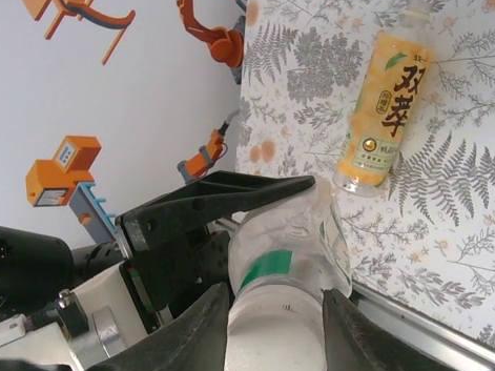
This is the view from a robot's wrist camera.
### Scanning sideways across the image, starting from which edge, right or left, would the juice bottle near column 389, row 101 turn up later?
left

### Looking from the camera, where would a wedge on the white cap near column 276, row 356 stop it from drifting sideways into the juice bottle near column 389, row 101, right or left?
right

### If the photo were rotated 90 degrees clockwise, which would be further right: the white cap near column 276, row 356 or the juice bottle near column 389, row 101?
the juice bottle

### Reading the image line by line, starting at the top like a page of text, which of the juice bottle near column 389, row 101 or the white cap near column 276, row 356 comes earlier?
the juice bottle

